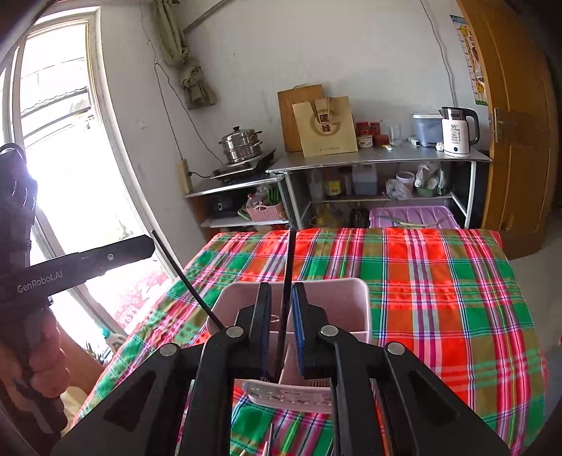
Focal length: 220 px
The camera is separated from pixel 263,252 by 51.3 cm.
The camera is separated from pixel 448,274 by 29.7 cm.
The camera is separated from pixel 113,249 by 11.6 cm.
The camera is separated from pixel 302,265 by 44.0 cm.
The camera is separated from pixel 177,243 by 135.6 cm.
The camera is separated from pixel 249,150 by 124.3 cm.
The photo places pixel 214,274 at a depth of 48.7 cm.
